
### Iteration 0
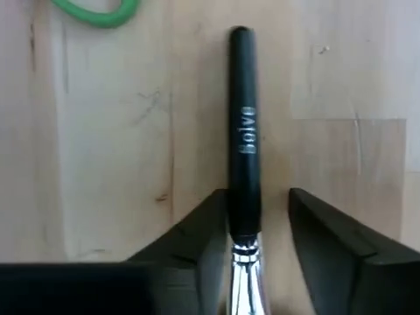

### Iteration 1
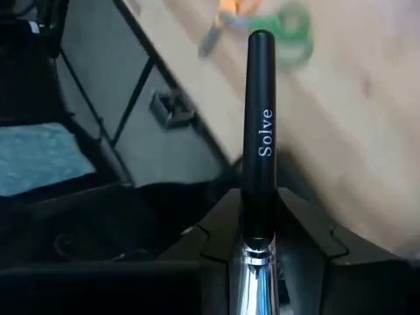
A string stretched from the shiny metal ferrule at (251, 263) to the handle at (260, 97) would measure 57 millimetres.
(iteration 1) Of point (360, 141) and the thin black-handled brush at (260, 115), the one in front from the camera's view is the thin black-handled brush at (260, 115).
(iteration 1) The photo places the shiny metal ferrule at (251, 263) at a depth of 94 millimetres.
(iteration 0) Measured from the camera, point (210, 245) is 70 millimetres away.
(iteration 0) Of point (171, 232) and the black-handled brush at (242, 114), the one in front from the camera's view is point (171, 232).
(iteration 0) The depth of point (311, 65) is 98 millimetres.
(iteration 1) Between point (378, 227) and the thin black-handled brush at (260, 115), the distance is 227 millimetres.
